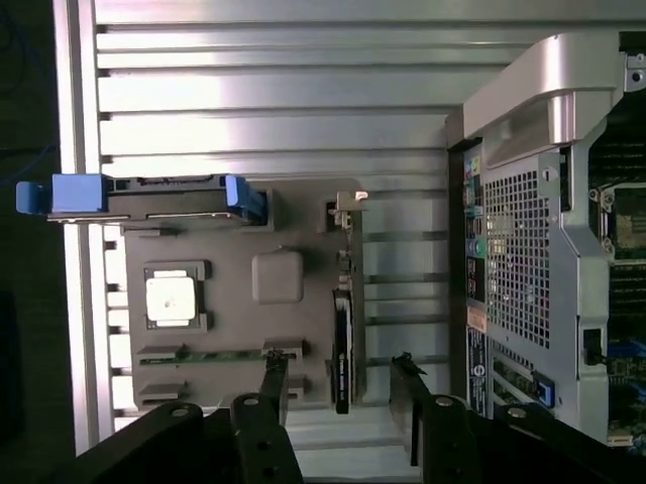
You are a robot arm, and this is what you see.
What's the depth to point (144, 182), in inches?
8.5 inches

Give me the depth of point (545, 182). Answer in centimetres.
23.6 centimetres

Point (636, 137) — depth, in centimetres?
36.0 centimetres

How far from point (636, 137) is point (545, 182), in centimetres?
20.7 centimetres

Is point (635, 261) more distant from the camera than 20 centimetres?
yes

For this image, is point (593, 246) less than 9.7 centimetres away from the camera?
no

